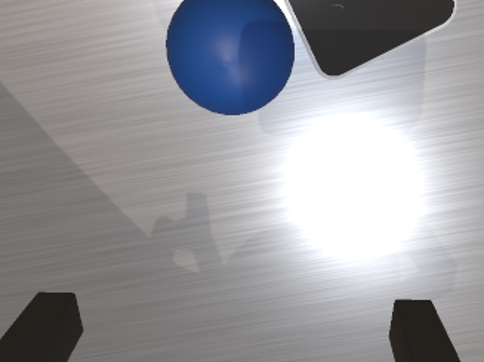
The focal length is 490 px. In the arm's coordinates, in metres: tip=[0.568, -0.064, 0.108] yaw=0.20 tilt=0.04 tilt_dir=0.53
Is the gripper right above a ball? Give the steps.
Ball: at (230, 48)
Spot straight below the gripper: (254, 116)
Error right in the picture ≈ -0.007 m
Error up in the picture ≈ 0.043 m
Picture right, in the arm's axes = (cos(yaw), sin(yaw)) = (cos(0.20), sin(0.20)) = (0.980, 0.199)
Picture up, in the arm's axes = (-sin(yaw), cos(yaw)) = (-0.199, 0.980)
Move = error right · picture right + error up · picture up = -0.007 · (0.980, 0.199) + 0.043 · (-0.199, 0.980) = (-0.015, 0.041) m
Goal = tip + move = (0.568, -0.064) + (-0.015, 0.041) = (0.553, -0.023) m
Length of the move = √((-0.015)² + 0.041²) = 0.044 m
Lined up (within 0.02 m)? 0.044 ≥ 0.02, so no
